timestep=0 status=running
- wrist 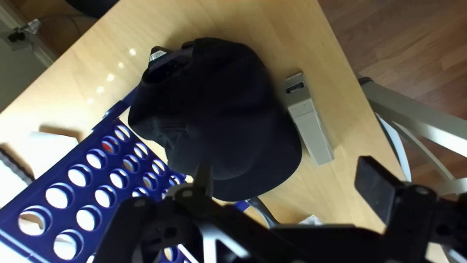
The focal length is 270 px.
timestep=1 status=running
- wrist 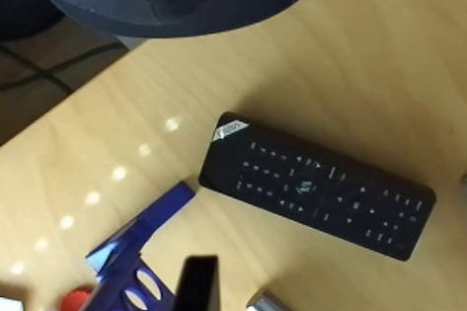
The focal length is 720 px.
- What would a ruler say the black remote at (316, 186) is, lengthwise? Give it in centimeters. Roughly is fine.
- The estimated length of the black remote at (316, 186) is 16 cm.
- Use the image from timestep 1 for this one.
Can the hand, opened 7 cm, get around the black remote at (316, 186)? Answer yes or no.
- yes
